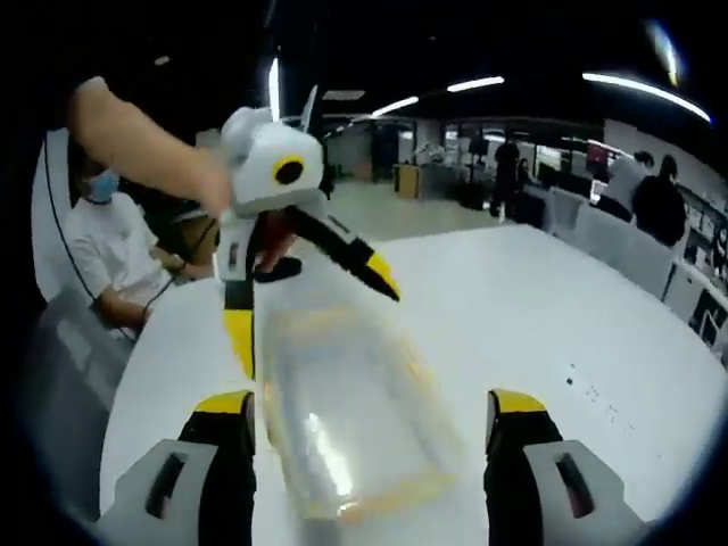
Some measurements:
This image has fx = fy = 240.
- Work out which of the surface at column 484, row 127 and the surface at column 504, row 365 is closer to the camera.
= surface at column 504, row 365
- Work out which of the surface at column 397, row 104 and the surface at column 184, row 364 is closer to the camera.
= surface at column 184, row 364
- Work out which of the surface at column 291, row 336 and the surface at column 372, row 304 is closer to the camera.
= surface at column 291, row 336
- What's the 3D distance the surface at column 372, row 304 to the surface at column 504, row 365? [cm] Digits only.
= 21.1
